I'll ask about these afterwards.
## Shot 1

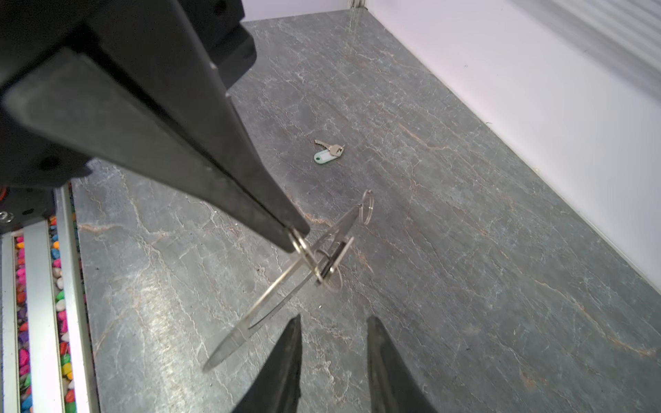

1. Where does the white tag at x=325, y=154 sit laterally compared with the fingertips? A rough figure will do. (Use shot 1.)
9 mm to the left.
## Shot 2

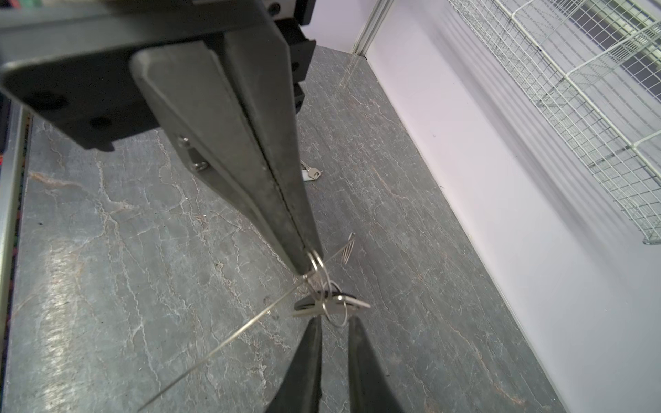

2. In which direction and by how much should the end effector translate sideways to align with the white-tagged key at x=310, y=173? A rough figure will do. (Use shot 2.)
38 mm to the left.
